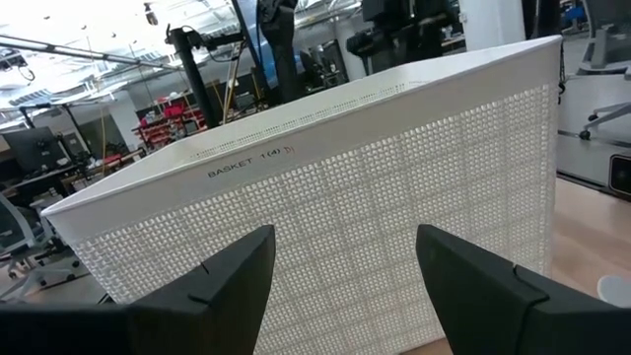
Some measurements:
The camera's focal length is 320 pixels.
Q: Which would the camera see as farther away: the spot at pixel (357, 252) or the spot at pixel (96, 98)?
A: The spot at pixel (96, 98)
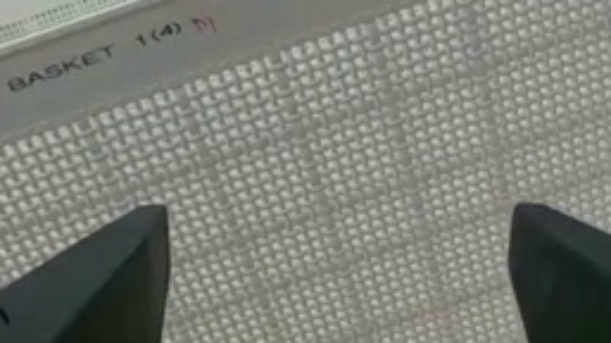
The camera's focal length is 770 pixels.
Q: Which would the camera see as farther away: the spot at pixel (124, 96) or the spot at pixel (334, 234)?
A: The spot at pixel (334, 234)
